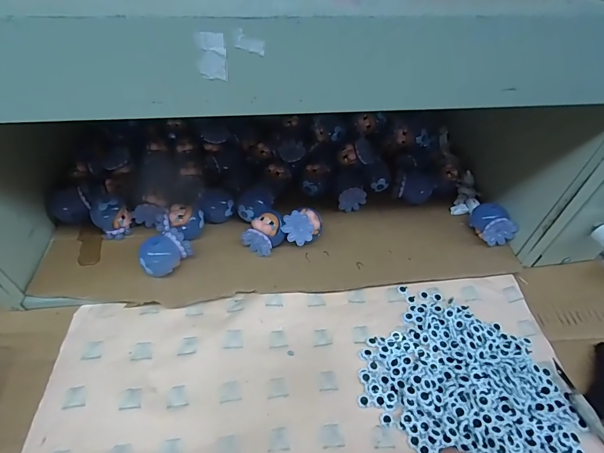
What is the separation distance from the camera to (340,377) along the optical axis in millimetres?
340

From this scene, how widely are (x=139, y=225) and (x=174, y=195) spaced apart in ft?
0.183

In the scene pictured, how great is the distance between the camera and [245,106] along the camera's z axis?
0.767ft

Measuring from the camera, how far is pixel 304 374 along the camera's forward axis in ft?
1.114

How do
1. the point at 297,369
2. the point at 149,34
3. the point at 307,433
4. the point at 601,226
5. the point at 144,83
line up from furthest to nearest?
the point at 601,226 > the point at 297,369 > the point at 307,433 > the point at 144,83 > the point at 149,34

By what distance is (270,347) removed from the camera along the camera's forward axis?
356mm

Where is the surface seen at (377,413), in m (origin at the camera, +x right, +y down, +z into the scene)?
(0.068, 0.167, 0.321)

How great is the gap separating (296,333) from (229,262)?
0.363 ft

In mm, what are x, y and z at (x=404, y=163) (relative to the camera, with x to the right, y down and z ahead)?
(139, -86, 490)

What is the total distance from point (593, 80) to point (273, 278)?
1.048 feet

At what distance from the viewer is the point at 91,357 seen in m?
0.341

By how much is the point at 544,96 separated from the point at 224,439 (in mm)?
365

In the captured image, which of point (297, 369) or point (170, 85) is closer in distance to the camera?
point (170, 85)

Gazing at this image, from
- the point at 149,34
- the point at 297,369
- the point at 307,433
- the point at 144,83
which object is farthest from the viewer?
the point at 297,369

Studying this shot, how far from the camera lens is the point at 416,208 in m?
0.473

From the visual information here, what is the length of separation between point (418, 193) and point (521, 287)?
0.162 metres

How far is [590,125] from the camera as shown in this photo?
1.085 ft

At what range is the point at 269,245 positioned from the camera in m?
0.400

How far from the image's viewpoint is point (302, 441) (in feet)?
0.988

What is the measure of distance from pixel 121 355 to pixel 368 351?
0.239 metres

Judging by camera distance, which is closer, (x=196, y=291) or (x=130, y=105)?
(x=130, y=105)

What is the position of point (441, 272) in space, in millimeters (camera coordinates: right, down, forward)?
(159, 52, 407)

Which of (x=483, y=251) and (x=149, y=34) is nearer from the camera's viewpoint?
(x=149, y=34)
